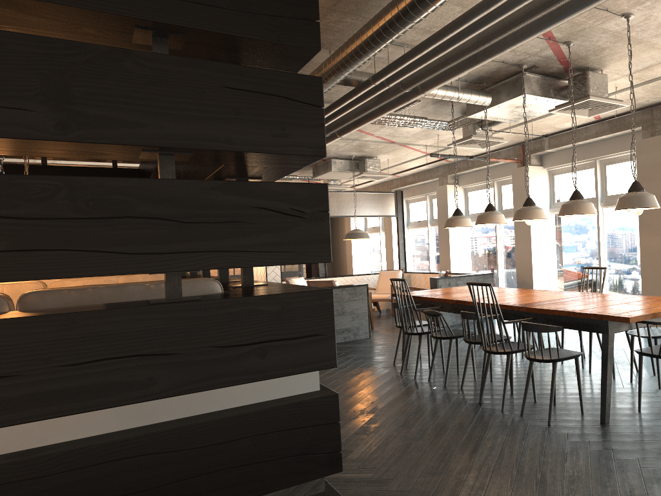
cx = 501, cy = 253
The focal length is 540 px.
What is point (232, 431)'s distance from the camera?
176 centimetres

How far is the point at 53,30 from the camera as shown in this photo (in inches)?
66.0

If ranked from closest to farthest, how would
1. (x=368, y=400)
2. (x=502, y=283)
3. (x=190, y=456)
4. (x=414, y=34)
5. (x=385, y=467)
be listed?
(x=190, y=456)
(x=385, y=467)
(x=414, y=34)
(x=368, y=400)
(x=502, y=283)

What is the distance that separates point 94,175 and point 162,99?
17.0ft

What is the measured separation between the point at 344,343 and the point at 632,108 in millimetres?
5248

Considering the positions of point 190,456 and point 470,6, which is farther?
point 470,6

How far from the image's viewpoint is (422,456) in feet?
11.3

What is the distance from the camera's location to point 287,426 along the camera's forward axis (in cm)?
187

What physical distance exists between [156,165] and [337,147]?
16.5ft

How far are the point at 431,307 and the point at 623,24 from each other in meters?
3.41

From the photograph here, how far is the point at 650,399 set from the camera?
4.41 meters

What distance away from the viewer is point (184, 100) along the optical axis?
1.69m

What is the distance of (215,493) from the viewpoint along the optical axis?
68.1 inches

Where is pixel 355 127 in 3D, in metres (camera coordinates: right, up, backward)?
(-1.62, 1.40, -5.98)

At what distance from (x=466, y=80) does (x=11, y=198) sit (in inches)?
186

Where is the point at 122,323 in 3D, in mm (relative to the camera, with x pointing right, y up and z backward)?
(-1118, -209, -1590)

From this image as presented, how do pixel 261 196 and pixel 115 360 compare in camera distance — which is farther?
pixel 261 196

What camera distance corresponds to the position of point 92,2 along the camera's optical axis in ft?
5.11

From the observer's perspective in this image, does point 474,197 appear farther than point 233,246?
Yes

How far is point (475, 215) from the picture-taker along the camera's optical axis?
1164 centimetres

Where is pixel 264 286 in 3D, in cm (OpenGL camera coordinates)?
(-102, -14, -233)

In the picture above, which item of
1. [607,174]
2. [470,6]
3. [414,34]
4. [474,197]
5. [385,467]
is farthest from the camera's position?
[474,197]

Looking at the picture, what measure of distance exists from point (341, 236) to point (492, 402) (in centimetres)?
1418
